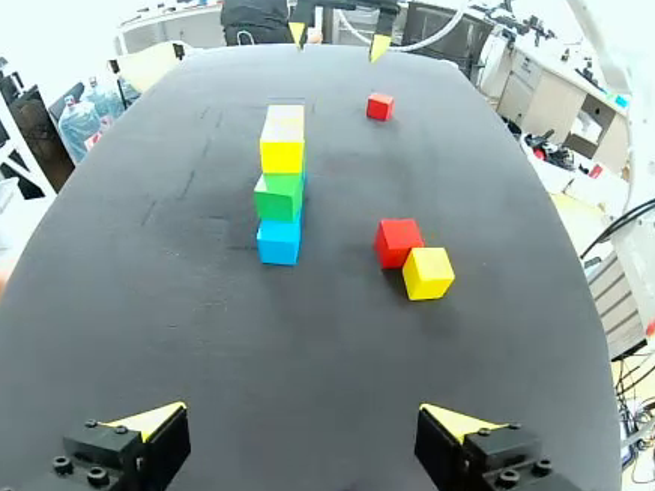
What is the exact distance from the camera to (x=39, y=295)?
223 millimetres

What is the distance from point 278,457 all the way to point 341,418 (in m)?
0.05

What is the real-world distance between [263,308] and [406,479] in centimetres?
16.3

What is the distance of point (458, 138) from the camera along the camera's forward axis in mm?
424

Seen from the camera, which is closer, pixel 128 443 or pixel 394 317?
pixel 128 443

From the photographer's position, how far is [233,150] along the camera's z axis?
1.194ft

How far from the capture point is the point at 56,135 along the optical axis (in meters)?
1.33

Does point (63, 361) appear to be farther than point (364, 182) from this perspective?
No

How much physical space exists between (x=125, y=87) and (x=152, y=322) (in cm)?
179.2

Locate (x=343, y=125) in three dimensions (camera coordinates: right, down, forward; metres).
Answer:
(0.023, -0.165, 0.412)

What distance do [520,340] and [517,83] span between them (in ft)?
6.96

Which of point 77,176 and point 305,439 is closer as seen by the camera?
point 305,439

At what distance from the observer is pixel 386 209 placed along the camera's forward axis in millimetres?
311

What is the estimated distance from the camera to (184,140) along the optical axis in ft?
1.25

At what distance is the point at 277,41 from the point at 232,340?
197.4 cm

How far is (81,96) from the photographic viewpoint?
1562 millimetres

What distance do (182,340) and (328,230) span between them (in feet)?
0.52

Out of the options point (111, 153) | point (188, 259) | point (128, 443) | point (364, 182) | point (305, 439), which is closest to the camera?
point (128, 443)

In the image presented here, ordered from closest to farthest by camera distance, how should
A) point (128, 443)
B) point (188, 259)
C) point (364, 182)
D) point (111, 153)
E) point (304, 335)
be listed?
1. point (128, 443)
2. point (304, 335)
3. point (188, 259)
4. point (364, 182)
5. point (111, 153)

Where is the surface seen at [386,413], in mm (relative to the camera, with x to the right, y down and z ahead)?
(42, 112, 189)

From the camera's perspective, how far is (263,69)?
21.95 inches

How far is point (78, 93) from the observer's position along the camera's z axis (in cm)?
150.3

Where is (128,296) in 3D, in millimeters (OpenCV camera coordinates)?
(-171, 39, 232)
